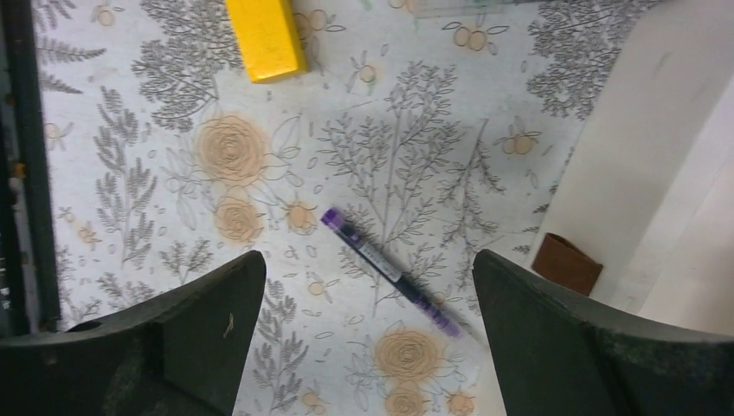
Relative to the camera, point (294, 282) sits at a depth of 0.238 m.
The range from the camera to point (688, 25) is 0.152 m.
Checking point (327, 138) against point (608, 178), the farther from the camera turns out to be point (327, 138).
Relative to the camera, point (582, 22) sits at a depth of 0.188 m.
